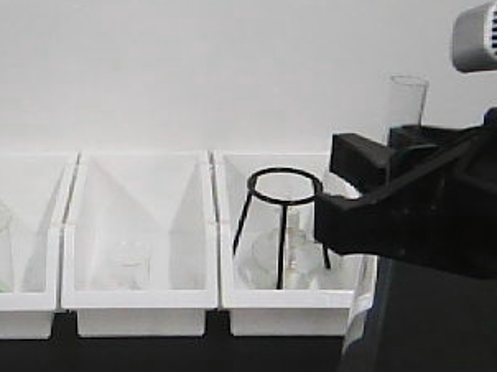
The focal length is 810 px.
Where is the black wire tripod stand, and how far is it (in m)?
(254, 193), 0.980 m
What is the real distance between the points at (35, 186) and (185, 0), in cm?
28.7
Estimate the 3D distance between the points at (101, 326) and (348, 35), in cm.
42.5
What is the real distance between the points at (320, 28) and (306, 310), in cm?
32.1
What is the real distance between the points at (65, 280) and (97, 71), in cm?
26.4
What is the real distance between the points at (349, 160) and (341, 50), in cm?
56.7
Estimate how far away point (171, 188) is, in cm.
98.7
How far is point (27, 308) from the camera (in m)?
0.795
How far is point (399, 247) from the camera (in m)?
0.325
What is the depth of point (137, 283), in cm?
91.2
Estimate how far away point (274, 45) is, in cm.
92.4
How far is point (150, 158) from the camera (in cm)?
97.6
